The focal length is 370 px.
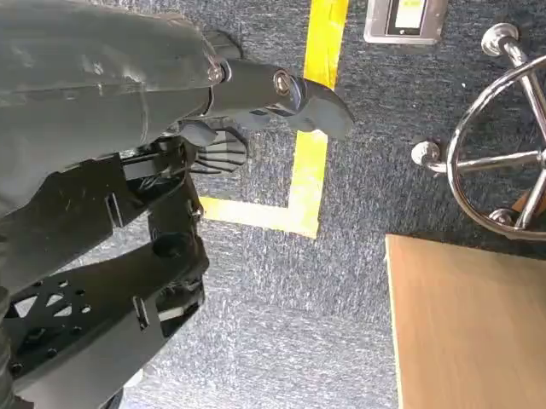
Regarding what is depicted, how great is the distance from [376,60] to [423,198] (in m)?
0.303

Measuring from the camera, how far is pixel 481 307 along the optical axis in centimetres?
68.4

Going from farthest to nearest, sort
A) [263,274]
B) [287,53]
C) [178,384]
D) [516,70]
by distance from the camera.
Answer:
1. [178,384]
2. [263,274]
3. [287,53]
4. [516,70]

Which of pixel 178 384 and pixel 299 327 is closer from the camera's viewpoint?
pixel 299 327

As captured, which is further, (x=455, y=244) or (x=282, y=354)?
(x=282, y=354)

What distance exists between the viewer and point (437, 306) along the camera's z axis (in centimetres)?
67.6

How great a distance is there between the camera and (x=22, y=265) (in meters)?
0.250

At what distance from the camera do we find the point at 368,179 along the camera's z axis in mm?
789

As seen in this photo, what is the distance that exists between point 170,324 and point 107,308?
0.091 metres

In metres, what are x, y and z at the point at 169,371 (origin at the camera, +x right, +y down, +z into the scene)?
(-0.385, 0.619, 1.348)

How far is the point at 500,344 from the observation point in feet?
2.015

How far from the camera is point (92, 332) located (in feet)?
1.092

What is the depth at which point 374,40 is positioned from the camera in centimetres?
64.4

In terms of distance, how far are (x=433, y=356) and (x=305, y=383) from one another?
2.446 ft

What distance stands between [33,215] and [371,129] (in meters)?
0.619

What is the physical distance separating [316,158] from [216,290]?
1.686 feet

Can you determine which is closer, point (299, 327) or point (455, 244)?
point (455, 244)

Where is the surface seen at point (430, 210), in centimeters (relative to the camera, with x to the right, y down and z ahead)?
(33.4, 1.2, 80.4)

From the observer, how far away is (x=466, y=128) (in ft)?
1.933

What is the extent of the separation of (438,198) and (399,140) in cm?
16.1

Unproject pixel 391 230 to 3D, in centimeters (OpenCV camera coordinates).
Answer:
(26.5, 5.9, 84.8)

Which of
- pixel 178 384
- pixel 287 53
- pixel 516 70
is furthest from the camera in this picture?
pixel 178 384

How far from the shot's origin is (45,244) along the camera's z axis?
0.851ft
